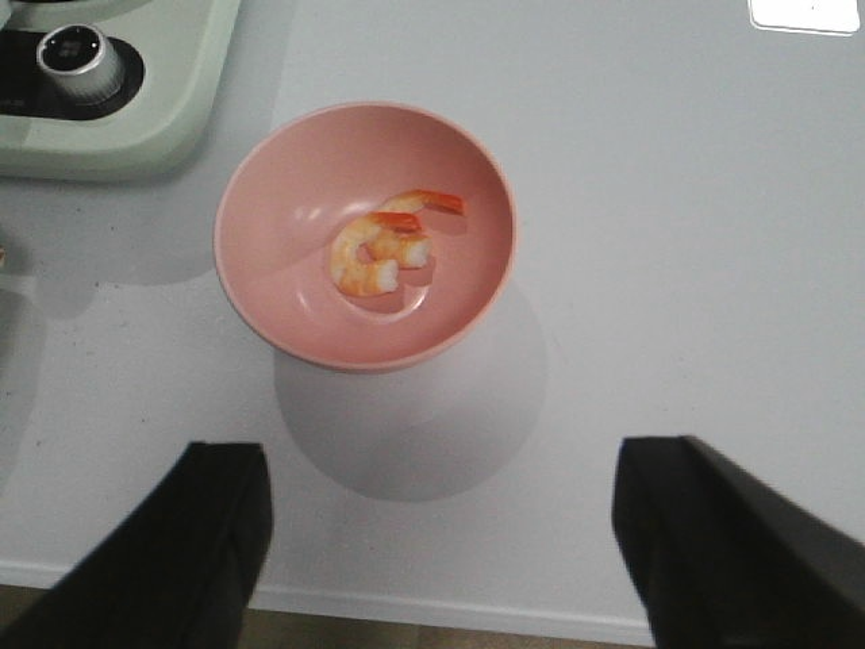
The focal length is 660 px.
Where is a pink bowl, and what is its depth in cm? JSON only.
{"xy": [322, 169], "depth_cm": 33.3}
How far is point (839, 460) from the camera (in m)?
0.312
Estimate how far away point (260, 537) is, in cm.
10.6
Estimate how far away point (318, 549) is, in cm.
29.9
